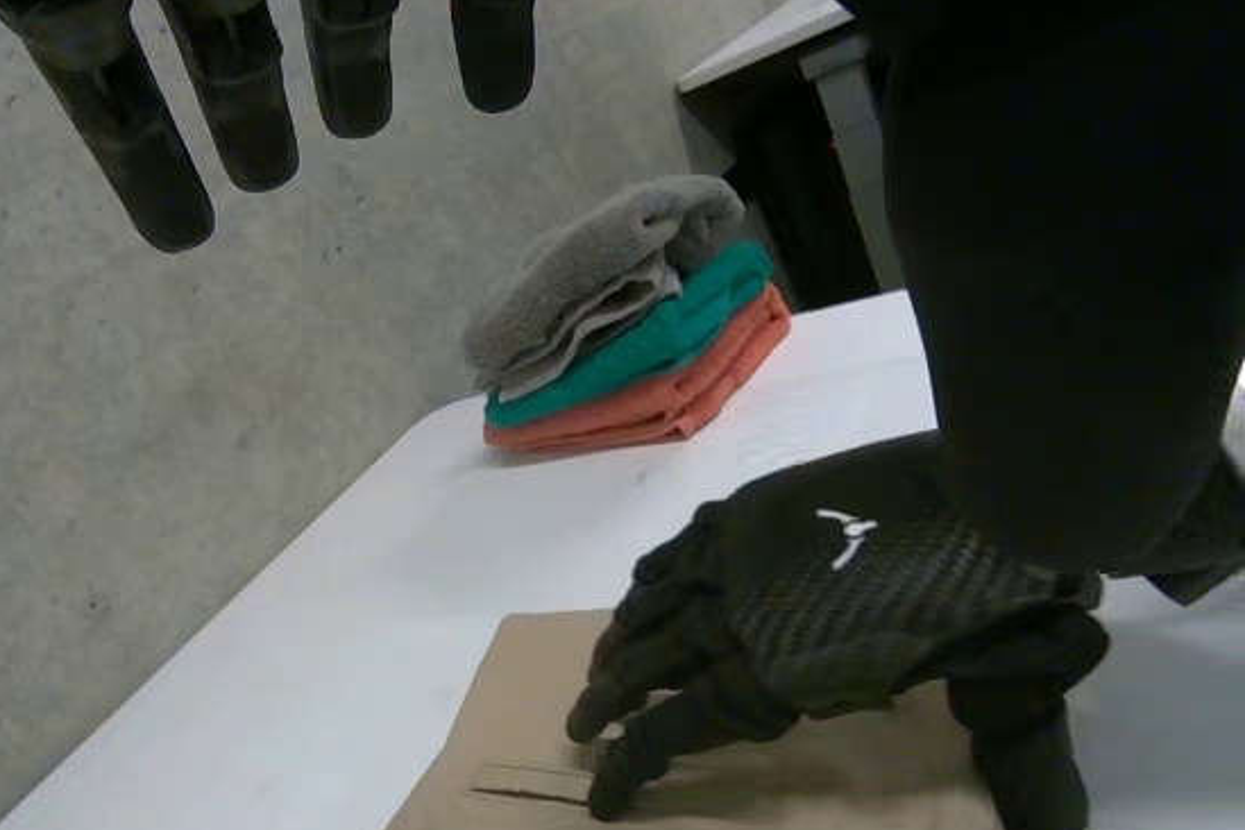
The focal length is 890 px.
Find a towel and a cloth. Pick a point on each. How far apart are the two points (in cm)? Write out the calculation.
Towel: at (679, 332), depth ≈ 64.6 cm
Cloth: at (667, 407), depth ≈ 63.9 cm
Difference in the image plane ≈ 5.5 cm
Depth difference = 64.6 - 63.9 = 0.7 cm
Distance = sqrt(difference in the image plane^2 + depth difference^2) = sqrt(5.5^2 + 0.7^2) = 5.5 cm
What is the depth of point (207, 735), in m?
0.59
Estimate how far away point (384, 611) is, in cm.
63.5
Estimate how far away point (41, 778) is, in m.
0.66
